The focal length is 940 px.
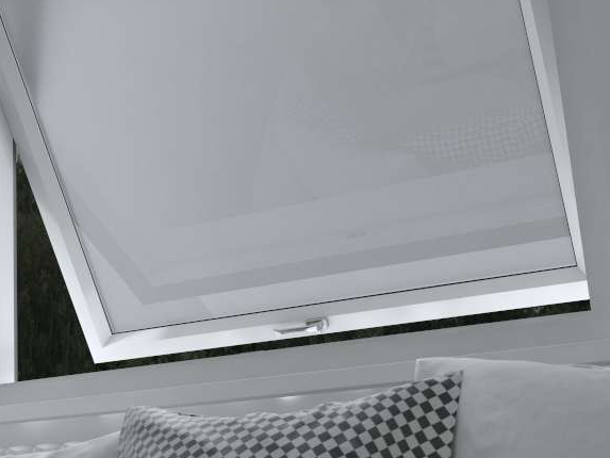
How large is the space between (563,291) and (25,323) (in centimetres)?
621

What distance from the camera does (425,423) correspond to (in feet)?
3.71

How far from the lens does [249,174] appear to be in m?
2.16

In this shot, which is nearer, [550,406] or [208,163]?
[550,406]

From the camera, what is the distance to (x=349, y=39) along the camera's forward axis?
1.99 metres

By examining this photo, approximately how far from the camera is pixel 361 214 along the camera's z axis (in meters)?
2.10

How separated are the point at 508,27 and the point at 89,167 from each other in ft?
3.39

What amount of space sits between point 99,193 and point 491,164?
37.3 inches

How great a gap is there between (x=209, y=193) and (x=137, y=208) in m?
0.20

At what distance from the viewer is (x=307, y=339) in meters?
6.42

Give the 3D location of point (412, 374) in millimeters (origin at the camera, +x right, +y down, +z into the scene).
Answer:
(164, 224, 1463)

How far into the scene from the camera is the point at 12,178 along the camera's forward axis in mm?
2273

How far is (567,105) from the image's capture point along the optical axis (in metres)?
1.66

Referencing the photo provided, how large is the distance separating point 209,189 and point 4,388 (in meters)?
0.65

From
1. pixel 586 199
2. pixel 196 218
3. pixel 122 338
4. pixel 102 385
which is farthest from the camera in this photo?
pixel 122 338

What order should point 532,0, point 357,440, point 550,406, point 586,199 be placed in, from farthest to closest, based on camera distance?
point 532,0 > point 586,199 > point 357,440 > point 550,406

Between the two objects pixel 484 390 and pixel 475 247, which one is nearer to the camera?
pixel 484 390

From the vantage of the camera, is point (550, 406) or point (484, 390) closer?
point (550, 406)

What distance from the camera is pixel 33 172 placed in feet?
7.59

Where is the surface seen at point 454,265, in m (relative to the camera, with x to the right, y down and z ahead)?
(0.32, 0.08, 2.07)

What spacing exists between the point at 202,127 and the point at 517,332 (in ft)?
2.94

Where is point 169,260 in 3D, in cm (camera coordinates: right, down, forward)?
(-33, 8, 230)

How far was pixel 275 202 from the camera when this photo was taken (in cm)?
216
